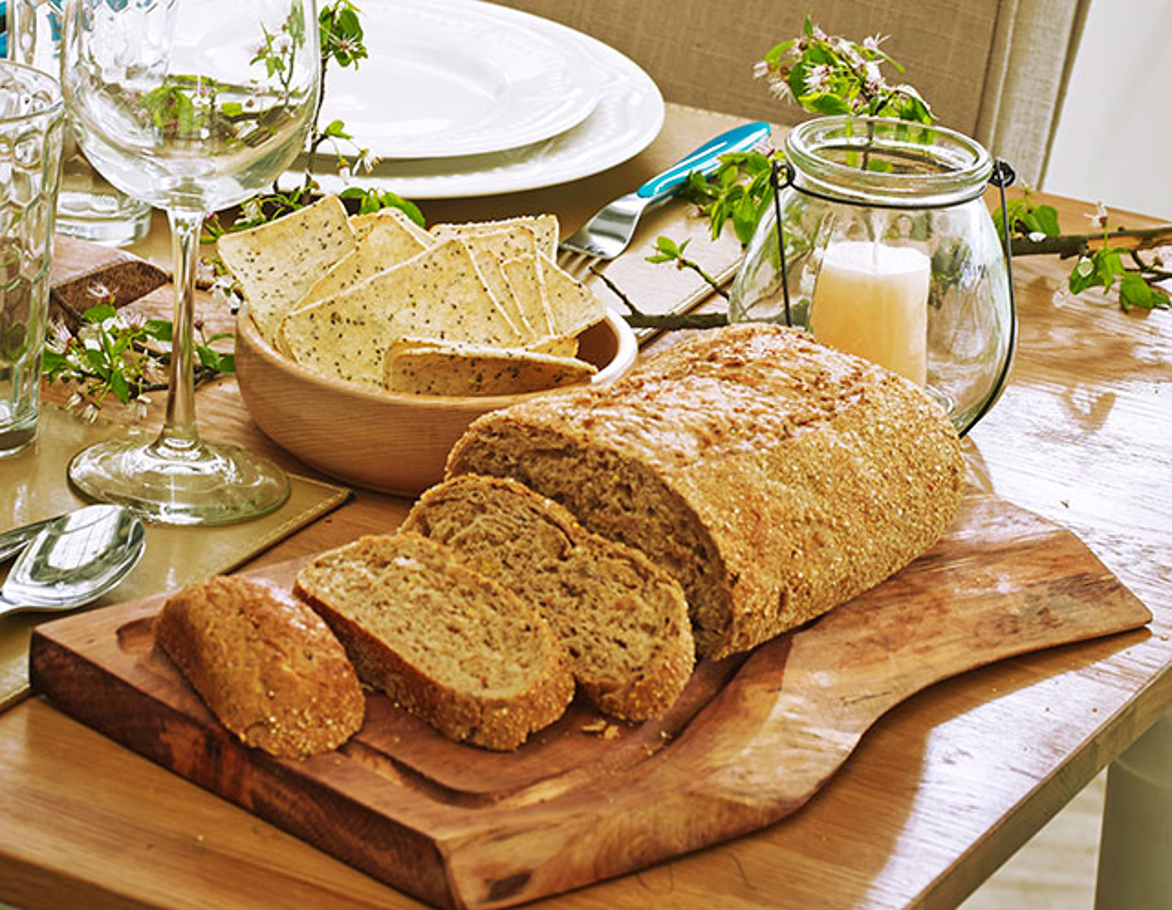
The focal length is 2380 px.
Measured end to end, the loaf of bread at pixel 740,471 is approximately 0.179 m.
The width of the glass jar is 0.137 m.
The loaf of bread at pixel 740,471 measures 0.118 m across.
